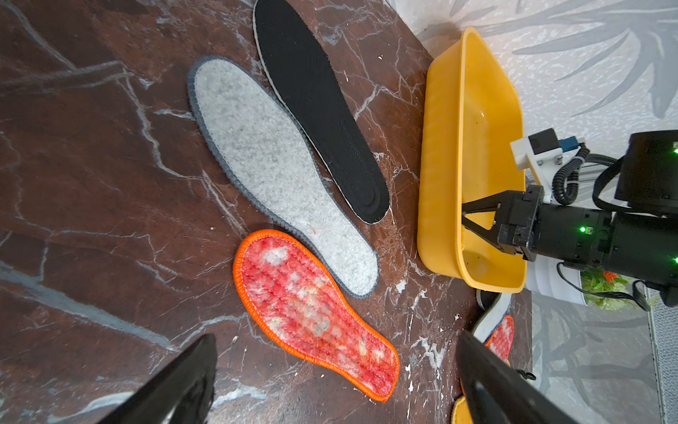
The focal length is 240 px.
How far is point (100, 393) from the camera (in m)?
0.14
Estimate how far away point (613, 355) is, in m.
0.55
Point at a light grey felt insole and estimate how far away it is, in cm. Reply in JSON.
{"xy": [255, 140], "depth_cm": 20.4}
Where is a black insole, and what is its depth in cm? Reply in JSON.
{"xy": [300, 72], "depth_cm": 23.7}
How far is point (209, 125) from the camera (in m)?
0.18
